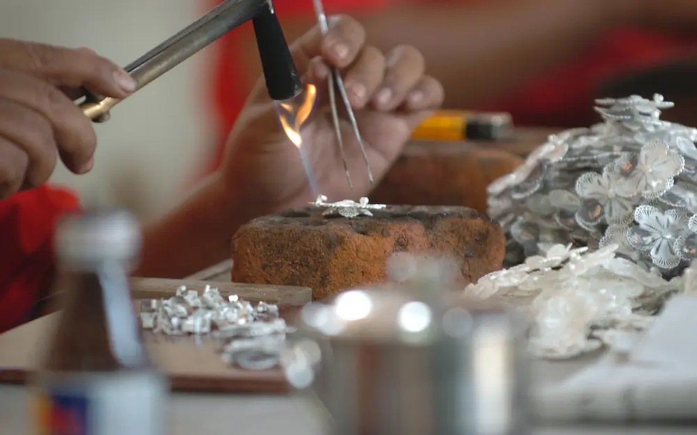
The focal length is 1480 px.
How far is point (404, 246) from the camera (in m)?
0.796
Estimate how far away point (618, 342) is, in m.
0.678
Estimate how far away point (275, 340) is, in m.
0.694
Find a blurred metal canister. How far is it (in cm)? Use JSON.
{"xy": [412, 363], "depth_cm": 52.0}
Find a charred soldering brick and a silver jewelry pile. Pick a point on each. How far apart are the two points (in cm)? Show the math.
Charred soldering brick: pixel (360, 245), depth ≈ 78.0 cm
Silver jewelry pile: pixel (579, 298), depth ≈ 71.7 cm
Difference across the image ≈ 10.8 cm
Depth difference = 78.0 - 71.7 = 6.3 cm
Total distance = √(difference across the image² + depth difference²) = √(10.8² + 6.3²) = 12.5 cm
